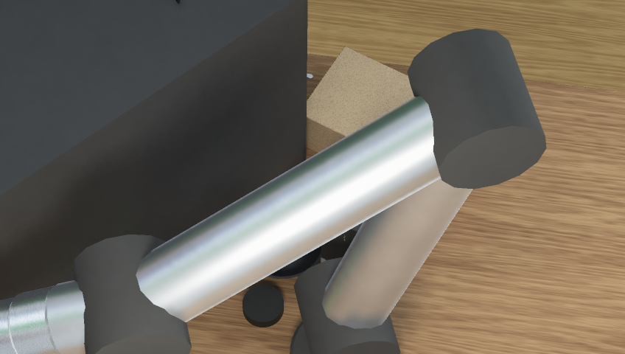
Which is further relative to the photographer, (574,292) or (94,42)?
(574,292)

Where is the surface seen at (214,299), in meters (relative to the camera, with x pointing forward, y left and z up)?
(1.260, 0.091, -0.114)

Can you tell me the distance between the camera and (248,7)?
1463 millimetres

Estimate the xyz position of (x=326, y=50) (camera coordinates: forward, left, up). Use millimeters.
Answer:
(2738, -28, 256)

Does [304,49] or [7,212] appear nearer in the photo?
[7,212]

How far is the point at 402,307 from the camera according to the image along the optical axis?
1.671m

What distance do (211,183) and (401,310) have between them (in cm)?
28.2

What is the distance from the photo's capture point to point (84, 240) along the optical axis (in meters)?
1.516

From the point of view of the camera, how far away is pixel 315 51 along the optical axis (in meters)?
2.736

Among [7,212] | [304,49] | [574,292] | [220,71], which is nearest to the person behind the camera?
[7,212]

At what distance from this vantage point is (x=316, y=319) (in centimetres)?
149.1

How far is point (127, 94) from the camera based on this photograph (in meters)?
1.402

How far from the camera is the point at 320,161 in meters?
1.222

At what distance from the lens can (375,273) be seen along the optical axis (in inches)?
54.36

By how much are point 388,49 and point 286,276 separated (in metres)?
1.154

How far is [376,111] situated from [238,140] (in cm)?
21.9

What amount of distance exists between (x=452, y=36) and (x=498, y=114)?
9.0cm

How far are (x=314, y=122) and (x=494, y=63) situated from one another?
572mm

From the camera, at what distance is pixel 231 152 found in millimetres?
1613

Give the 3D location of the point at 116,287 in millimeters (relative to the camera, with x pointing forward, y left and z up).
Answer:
(1258, 182, -102)

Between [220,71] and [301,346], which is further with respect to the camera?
[301,346]

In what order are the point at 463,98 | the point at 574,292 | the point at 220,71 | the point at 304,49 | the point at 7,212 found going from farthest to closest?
the point at 574,292, the point at 304,49, the point at 220,71, the point at 7,212, the point at 463,98

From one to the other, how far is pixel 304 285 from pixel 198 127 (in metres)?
0.214
